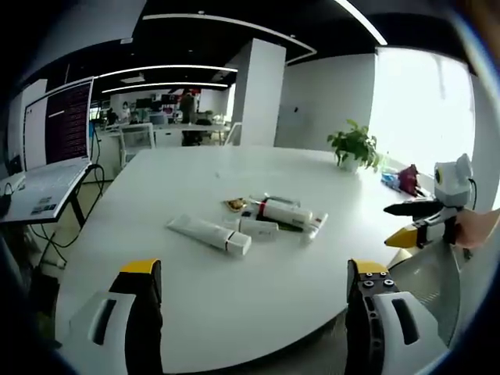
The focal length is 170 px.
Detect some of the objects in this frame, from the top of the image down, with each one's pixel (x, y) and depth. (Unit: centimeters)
computer monitor: [166, 99], 421.3 cm
computer monitor: [141, 103], 389.5 cm
computer monitor: [155, 106], 416.7 cm
white desk: [166, 135], 207.8 cm
white chair: [233, 137], 214.4 cm
white chair: [134, 138], 151.3 cm
green potted plant: [355, 148], 90.3 cm
blue plastic package: [391, 180], 83.6 cm
white tube: [299, 217], 38.1 cm
white tube: [315, 225], 36.0 cm
white tube: [264, 230], 34.8 cm
white tube: [232, 241], 29.2 cm
white desk: [219, 310], 18.7 cm

